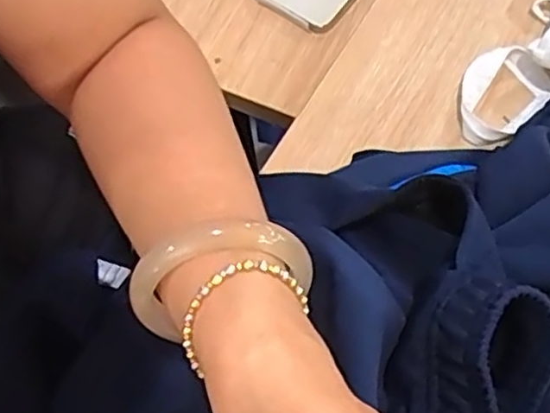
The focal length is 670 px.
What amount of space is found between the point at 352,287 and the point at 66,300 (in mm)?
180

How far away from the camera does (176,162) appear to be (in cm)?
27.5

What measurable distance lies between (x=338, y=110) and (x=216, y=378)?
0.299 m

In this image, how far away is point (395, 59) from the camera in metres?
0.489

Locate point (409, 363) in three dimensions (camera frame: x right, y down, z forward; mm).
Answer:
(60, 70, 294)

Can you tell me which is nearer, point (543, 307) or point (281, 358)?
point (281, 358)

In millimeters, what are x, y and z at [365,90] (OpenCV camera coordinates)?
(66, -85, 483)

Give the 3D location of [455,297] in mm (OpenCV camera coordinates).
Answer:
(78, 39, 285)

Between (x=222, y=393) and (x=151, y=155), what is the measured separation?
109 millimetres

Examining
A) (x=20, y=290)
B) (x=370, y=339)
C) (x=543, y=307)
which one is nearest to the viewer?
(x=543, y=307)

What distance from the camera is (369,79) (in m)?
0.487

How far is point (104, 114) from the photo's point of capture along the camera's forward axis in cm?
31.3

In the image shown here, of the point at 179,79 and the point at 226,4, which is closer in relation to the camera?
the point at 179,79

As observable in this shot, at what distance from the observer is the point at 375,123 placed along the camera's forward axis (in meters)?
0.470

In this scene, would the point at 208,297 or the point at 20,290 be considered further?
the point at 20,290

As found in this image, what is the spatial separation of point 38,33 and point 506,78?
0.330 m

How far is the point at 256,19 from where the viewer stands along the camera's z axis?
0.564m

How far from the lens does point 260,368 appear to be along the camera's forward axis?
0.207 metres

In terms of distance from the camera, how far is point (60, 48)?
310 mm

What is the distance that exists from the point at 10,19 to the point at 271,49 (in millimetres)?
286

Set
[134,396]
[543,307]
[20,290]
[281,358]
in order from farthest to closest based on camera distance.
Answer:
[20,290]
[134,396]
[543,307]
[281,358]

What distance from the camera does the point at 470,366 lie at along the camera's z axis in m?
0.260

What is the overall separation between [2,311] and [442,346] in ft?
0.823
